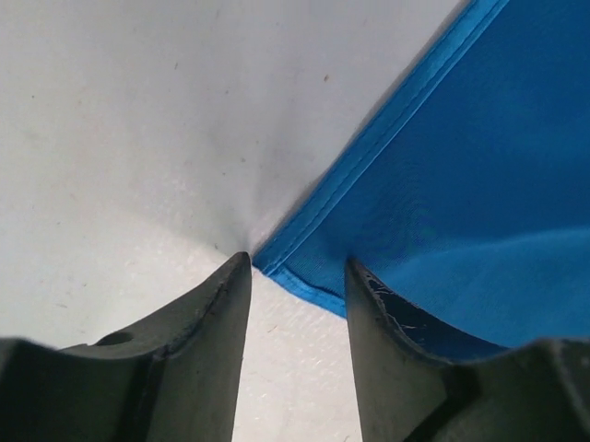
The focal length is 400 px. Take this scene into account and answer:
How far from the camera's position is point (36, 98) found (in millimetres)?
119

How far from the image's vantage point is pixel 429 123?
0.13 meters

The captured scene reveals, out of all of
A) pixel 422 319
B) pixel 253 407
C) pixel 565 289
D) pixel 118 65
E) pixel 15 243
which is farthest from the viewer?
pixel 253 407

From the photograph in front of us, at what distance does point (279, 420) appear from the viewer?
20.9 cm

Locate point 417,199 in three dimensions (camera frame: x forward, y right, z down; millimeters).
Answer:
(144, 44, -8)

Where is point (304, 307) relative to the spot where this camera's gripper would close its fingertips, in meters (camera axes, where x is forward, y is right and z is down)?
(0.020, 0.005, 0.018)

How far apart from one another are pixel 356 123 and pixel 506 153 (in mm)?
55

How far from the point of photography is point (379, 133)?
5.16 inches

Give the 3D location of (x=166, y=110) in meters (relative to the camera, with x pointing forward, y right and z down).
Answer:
(0.123, -0.040, -0.035)

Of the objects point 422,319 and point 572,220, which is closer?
point 422,319

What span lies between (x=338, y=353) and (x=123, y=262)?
0.10 m

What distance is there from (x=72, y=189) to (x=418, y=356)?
4.89 inches

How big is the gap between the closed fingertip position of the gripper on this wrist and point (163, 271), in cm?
5.1

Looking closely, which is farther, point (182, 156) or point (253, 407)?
point (253, 407)

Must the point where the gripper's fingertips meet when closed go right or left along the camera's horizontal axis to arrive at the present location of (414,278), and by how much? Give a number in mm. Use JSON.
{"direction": "right", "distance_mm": 50}

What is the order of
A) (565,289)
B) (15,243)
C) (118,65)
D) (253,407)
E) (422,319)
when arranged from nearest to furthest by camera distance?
(422,319) < (118,65) < (15,243) < (565,289) < (253,407)

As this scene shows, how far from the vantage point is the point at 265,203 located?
5.60 inches

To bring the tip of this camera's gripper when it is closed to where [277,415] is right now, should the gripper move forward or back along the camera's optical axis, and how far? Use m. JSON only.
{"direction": "forward", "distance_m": 0.058}

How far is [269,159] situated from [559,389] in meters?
0.11

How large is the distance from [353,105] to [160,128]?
62mm

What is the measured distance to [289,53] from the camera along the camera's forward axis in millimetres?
118

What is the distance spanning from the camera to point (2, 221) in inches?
5.47

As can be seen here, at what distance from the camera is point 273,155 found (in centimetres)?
13.3

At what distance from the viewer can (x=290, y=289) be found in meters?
0.16

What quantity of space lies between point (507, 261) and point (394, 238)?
2.06 inches

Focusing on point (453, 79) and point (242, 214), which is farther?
point (242, 214)

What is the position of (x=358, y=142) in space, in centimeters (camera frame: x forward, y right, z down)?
(13.3, 2.1, -2.6)
